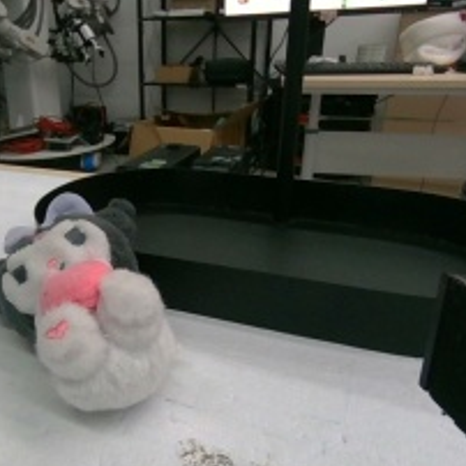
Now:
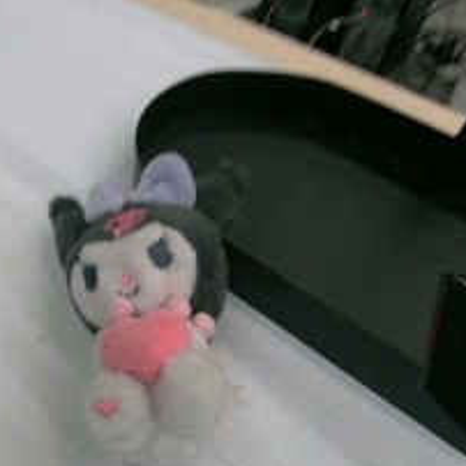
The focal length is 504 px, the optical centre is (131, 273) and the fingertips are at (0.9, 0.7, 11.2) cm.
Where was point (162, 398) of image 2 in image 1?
[105, 309]
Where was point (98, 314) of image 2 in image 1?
[32, 298]
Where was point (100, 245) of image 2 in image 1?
[23, 249]
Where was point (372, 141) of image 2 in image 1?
[221, 201]
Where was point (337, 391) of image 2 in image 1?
[260, 339]
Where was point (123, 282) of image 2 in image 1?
[49, 265]
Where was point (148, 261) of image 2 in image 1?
[67, 243]
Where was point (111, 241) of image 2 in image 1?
[32, 243]
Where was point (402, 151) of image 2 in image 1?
[245, 200]
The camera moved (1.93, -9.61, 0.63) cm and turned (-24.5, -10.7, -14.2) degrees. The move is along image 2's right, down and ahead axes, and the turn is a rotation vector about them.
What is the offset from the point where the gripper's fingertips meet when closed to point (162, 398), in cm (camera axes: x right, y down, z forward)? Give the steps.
Same point in image 1: (105, 309)
Lens distortion: small
Without the rotation = (105, 309) rotated by (24.5, 10.7, 14.2) degrees = (221, 91)
Parallax in y = 91 − 398 = -307 px
Pixels from centre = 91 − 273 = -182 px
Depth = (focal length × move down − pixels from centre × move ahead) / parallax = (504 × (-9.61) − (-182) × 0.63) / (-307) = (-4843.44 − (-114.66)) / (-307) = -4728.78 / (-307) = 15.4 cm
Right of the camera = (x − centre x) × depth / focal length = (162 − 131) × 15.4 / 504 = 0.9 cm
Down from the camera = (y − centre y) × depth / focal length = (398 − 273) × 15.4 / 504 = 3.8 cm
Offset = (right, down, depth) − fingertips = (0.9, 3.8, 15.4) − (0.9, 0.7, 11.2) = (0.0, 3.1, 4.2) cm
Between the fingers? no
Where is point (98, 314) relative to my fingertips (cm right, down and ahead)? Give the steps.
Same point in image 1: (32, 298)
Lens distortion: small
Without the rotation = (32, 298) rotated by (24.5, 10.7, 14.2) degrees = (149, 61)
Parallax in y = 61 − 314 = -253 px
Pixels from centre = 61 − 273 = -212 px
Depth = (focal length × move down − pixels from centre × move ahead) / parallax = (504 × (-9.61) − (-212) × 0.63) / (-253) = (-4843.44 − (-133.56)) / (-253) = -4709.88 / (-253) = 18.6 cm
Right of the camera = (x − centre x) × depth / focal length = (98 − 131) × 18.6 / 504 = -1.2 cm
Down from the camera = (y − centre y) × depth / focal length = (314 − 273) × 18.6 / 504 = 1.5 cm
Offset = (right, down, depth) − fingertips = (-1.2, 1.5, 18.6) − (0.9, 0.7, 11.2) = (-2.1, 0.8, 7.4) cm
Between the fingers? no
